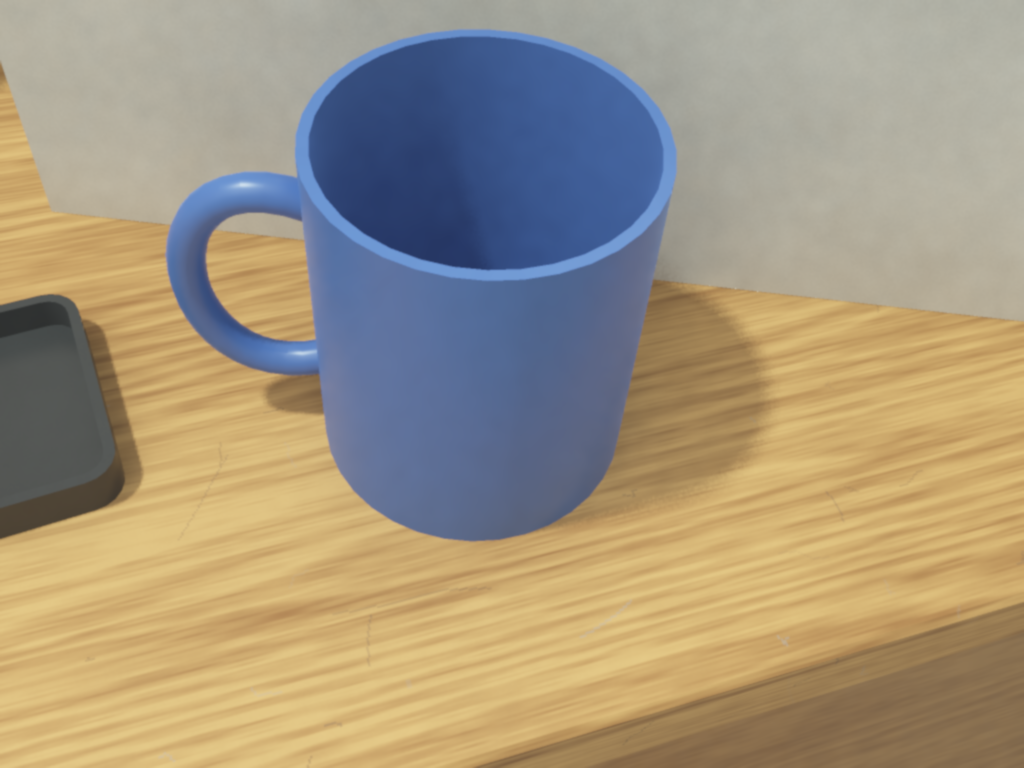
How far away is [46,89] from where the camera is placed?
352mm

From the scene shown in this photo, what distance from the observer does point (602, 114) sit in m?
0.297

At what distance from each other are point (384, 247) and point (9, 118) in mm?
245

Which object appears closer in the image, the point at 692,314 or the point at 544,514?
the point at 544,514

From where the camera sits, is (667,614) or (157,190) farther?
(157,190)

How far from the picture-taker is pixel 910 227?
361mm

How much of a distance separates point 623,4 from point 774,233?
0.313 ft

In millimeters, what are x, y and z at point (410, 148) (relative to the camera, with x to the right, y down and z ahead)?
(-28, -64, 316)

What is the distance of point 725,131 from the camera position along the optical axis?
339mm

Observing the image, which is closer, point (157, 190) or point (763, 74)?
point (763, 74)

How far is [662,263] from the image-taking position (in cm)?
38.3

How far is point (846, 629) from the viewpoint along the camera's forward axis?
0.313 meters

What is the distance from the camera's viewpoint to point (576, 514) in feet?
1.084

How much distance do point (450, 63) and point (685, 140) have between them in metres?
0.081

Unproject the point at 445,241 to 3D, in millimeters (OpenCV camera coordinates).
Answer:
(-20, -43, 348)

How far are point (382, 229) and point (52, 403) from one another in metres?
0.110

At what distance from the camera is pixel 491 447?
0.946ft
